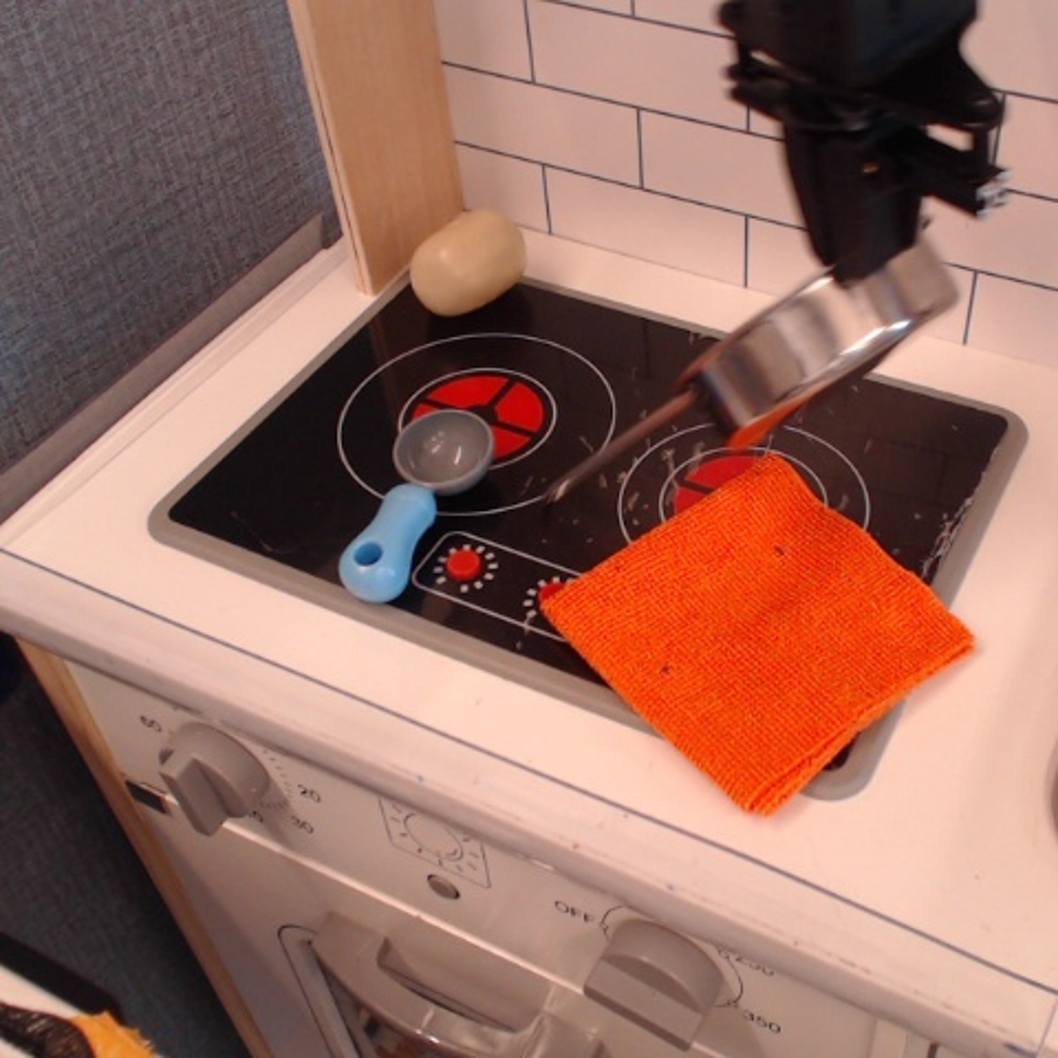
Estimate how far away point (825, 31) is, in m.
0.334
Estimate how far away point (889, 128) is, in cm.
34.9
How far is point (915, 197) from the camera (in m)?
0.383
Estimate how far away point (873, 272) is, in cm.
38.5
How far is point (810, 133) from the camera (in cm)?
36.7
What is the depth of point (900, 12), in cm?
33.7
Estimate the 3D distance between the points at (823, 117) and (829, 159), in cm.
1.4
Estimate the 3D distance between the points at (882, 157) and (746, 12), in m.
0.063
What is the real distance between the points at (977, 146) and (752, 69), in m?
0.089
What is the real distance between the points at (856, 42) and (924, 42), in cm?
2.5
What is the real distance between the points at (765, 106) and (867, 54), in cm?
5.8
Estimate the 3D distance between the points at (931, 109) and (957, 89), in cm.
1.0
